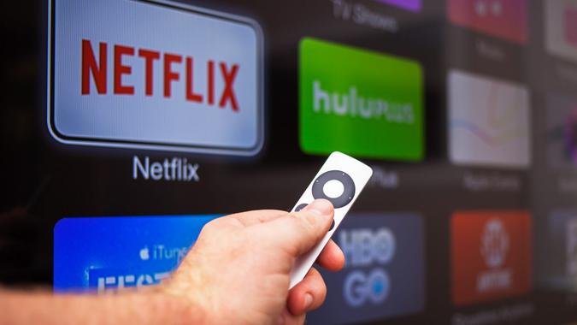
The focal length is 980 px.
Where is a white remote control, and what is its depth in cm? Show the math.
Location: (337, 192)
Edge pixels: (291, 287), (350, 157)
Size in pixels = √((350 − 291)² + (287 − 157)²) = 143 px
True size ≈ 10.3 cm
Depth = focal length × true size / size in pixels = 980 × 10.3 / 143 = 70.6 cm
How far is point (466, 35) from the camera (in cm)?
100.8
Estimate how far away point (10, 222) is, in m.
0.658
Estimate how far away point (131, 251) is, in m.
0.715
